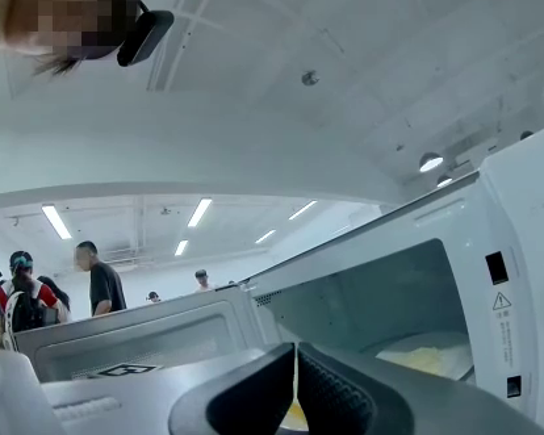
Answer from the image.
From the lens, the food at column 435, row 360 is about 0.16 m away.
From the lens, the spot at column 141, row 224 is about 4.53 m away.
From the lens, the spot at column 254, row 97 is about 2.76 m away.
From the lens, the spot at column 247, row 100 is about 2.78 m away.
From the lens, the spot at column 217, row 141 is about 2.33 m away.
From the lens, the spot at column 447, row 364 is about 0.14 m away.
